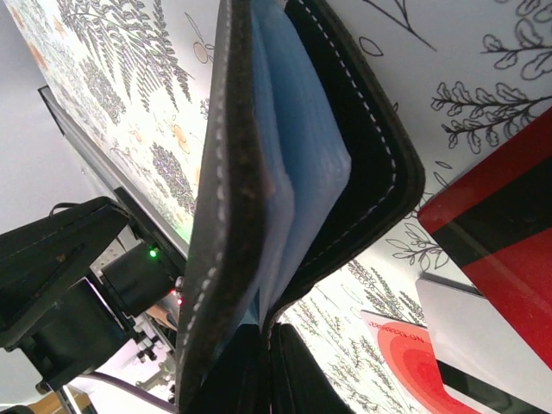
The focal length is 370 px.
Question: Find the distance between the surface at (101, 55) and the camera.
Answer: ~8.8 inches

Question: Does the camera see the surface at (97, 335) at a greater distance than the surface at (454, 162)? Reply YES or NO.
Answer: YES

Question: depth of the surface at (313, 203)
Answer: ~3.1 inches

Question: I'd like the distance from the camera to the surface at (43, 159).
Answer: ~22.1 inches

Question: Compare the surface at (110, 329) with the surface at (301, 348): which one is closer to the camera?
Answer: The surface at (301, 348)

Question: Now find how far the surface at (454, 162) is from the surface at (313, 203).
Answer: ~1.3 inches

